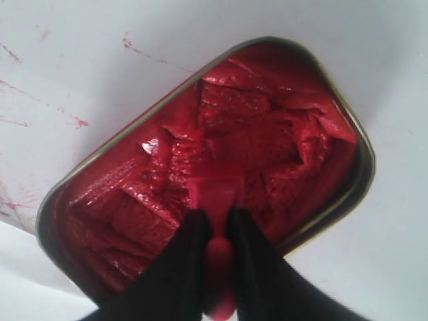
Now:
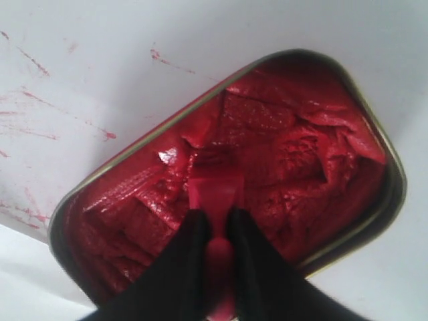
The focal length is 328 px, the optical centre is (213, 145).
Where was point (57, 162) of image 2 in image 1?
[29, 149]
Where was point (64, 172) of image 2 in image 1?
[36, 159]
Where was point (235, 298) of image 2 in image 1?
on the gripper
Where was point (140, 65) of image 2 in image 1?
[112, 54]
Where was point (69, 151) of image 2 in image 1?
[41, 138]
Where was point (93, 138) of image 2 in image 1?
[65, 125]
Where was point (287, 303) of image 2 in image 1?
on the gripper
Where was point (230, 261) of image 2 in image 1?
on the gripper
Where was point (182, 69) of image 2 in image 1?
[154, 59]
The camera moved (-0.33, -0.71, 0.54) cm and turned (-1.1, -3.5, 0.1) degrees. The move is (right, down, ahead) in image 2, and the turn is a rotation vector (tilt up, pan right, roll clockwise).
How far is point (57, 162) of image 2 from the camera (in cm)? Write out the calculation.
Match in image 1: (29, 149)
Lens distortion: small
Without the rotation = (29, 149) rotated by (1.1, 3.5, -0.1) degrees = (55, 143)
Parallax in y = 143 − 162 = -19 px
Pixels from centre = 143 − 145 = -2 px
Depth = (focal length × move down − pixels from centre × move ahead) ÷ parallax = (328 × (-0.71) − (-2) × 0.54) ÷ (-19) = (-232.88 − (-1.08)) ÷ (-19) = -231.8 ÷ (-19) = 12.2 cm
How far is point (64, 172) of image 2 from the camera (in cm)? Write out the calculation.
Match in image 1: (36, 159)
Lens distortion: small
Without the rotation = (36, 159) rotated by (1.1, 3.5, -0.1) degrees = (61, 153)
Parallax in y = 153 − 172 = -19 px
Pixels from centre = 153 − 145 = 8 px
Depth = (focal length × move down − pixels from centre × move ahead) ÷ parallax = (328 × (-0.71) − 8 × 0.54) ÷ (-19) = (-232.88 − 4.32) ÷ (-19) = -237.2 ÷ (-19) = 12.5 cm
